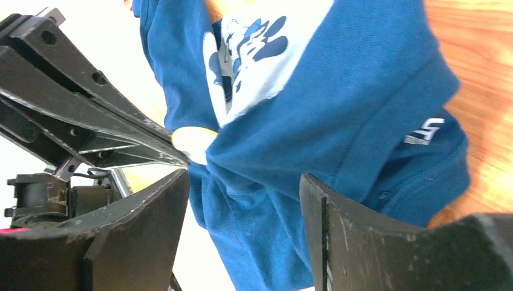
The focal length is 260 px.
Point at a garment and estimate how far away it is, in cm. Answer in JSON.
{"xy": [317, 81], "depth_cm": 14.3}
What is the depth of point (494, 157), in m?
0.145
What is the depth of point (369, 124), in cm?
13.5
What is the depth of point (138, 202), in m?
0.095
